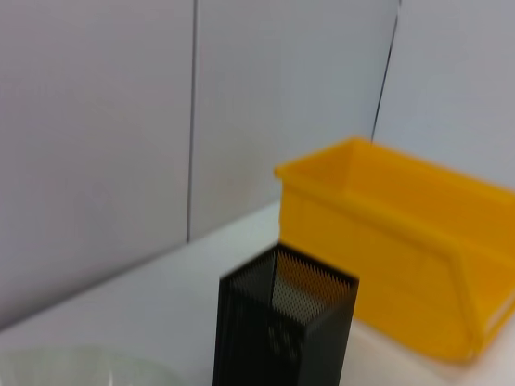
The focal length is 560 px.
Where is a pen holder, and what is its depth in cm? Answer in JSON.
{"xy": [282, 357], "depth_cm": 37.3}
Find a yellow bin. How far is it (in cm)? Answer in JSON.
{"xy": [412, 250], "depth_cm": 46.7}
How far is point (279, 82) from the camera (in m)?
0.676
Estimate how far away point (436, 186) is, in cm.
59.5
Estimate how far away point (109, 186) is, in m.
0.519
